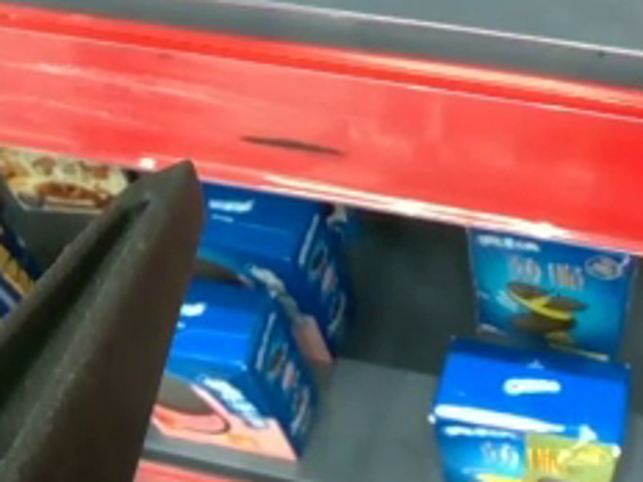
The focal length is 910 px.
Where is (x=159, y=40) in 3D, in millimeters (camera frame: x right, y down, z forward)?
(-39, -50, 236)

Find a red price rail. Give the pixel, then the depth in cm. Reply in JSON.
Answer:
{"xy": [303, 87], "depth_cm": 22.6}

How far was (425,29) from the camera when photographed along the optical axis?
211 mm

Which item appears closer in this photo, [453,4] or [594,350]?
[453,4]

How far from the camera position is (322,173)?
23.9 cm

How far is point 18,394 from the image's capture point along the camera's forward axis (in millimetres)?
93

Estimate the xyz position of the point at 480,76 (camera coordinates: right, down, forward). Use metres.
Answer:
(0.037, -0.038, 0.207)

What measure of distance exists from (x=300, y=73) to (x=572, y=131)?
0.067 metres

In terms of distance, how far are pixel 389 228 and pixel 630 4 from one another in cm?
48.1

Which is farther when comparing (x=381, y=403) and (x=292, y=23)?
(x=381, y=403)

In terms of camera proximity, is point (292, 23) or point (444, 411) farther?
point (444, 411)

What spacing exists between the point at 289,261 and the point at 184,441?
0.167 meters

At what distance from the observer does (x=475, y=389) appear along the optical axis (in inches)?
18.81

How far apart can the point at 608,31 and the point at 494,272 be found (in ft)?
1.195

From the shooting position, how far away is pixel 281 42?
0.227 m

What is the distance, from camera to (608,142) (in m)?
0.201

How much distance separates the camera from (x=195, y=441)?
2.048ft

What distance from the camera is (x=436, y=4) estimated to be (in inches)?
8.44
